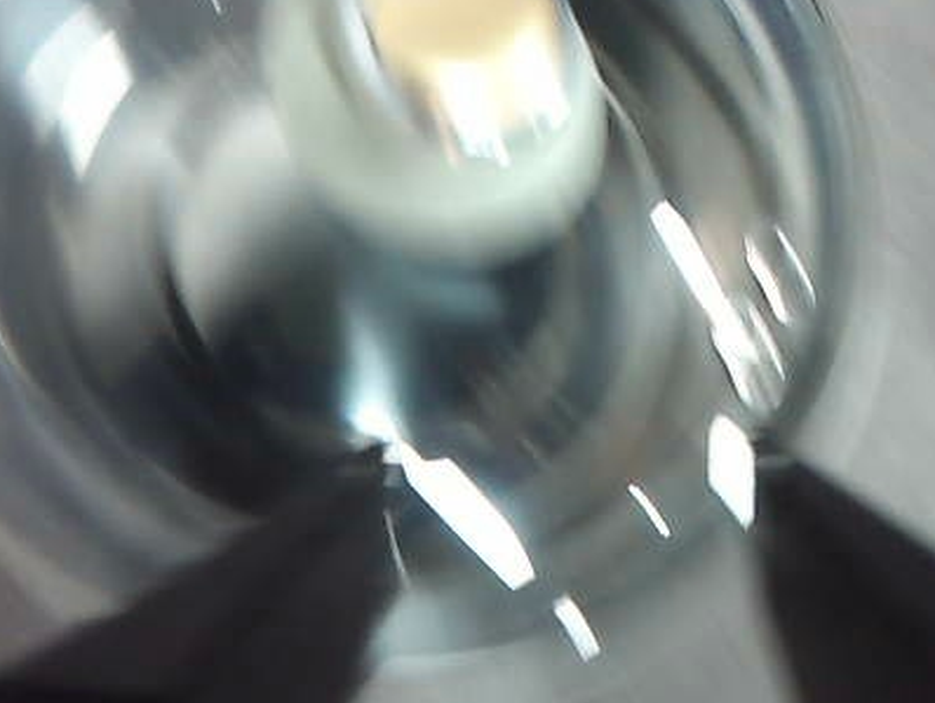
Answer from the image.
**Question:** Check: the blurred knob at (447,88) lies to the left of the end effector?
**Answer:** Yes.

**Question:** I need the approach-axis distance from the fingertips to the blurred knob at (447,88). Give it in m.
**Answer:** 0.095 meters forward.

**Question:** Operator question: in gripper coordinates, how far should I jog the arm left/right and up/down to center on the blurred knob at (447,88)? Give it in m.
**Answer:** Shift 0.024 meters left and 0.030 meters up.

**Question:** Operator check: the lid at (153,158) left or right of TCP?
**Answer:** The answer is left.

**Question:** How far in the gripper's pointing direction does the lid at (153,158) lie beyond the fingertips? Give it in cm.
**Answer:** 17.7 centimeters along the approach axis.

